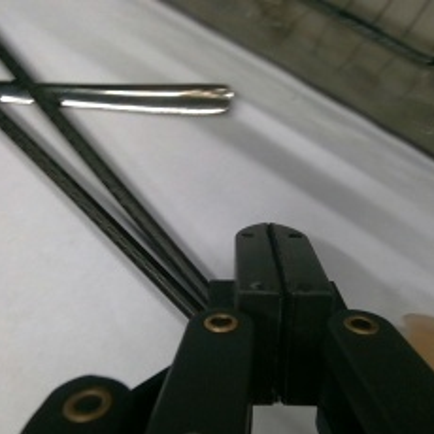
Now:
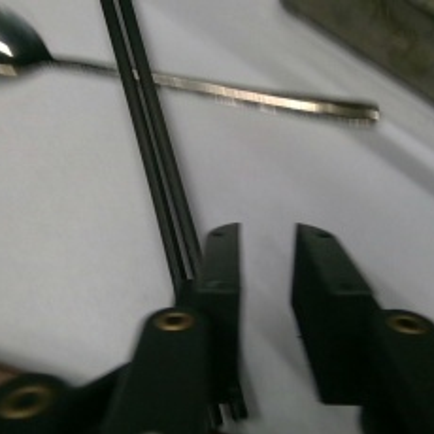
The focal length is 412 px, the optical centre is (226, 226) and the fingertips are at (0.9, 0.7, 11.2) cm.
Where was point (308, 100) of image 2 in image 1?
[153, 90]
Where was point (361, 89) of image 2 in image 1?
[213, 67]
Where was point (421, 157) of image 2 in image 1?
[287, 143]
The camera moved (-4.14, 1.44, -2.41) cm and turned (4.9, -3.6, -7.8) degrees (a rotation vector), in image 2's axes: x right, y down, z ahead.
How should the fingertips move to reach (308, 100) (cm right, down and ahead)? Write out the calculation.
In image 1: (153, 90)
Lens distortion: small
Corrected for the turn = (153, 90) rotated by (-4.9, 3.6, 7.8) degrees = (197, 122)
Disparity in x = 197 - 308 = -111 px
Pixels from centre = 197 - 226 = -29 px
Depth = (focal length * move right - pixels from centre * move ahead) / disparity = (412 * (-4.14) - (-29) * (-2.41)) / (-111) = (-1705.68 - 69.89) / (-111) = -1775.57 / (-111) = 16.0 cm
Right of the camera = (x - centre x) * depth / focal length = (308 - 226) * 16.0 / 412 = 3.2 cm
Down from the camera = (y - centre y) * depth / focal length = (100 - 226) * 16.0 / 412 = -4.9 cm
Offset = (right, down, depth) - fingertips = (3.2, -4.9, 16.0) - (0.9, 0.7, 11.2) = (2.3, -5.6, 4.8) cm
Between the fingers? no
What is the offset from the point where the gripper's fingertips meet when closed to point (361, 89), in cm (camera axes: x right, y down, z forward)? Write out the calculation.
In image 1: (213, 67)
Lens distortion: small
Corrected for the turn = (213, 67) rotated by (-4.9, 3.6, 7.8) degrees = (258, 107)
Disparity in x = 258 - 361 = -103 px
Pixels from centre = 258 - 226 = 32 px
Depth = (focal length * move right - pixels from centre * move ahead) / disparity = (412 * (-4.14) - 32 * (-2.41)) / (-103) = (-1705.68 - (-77.12)) / (-103) = -1628.56 / (-103) = 15.8 cm
Right of the camera = (x - centre x) * depth / focal length = (361 - 226) * 15.8 / 412 = 5.2 cm
Down from the camera = (y - centre y) * depth / focal length = (89 - 226) * 15.8 / 412 = -5.3 cm
Offset = (right, down, depth) - fingertips = (5.2, -5.3, 15.8) - (0.9, 0.7, 11.2) = (4.3, -6.0, 4.6) cm
Between the fingers? no
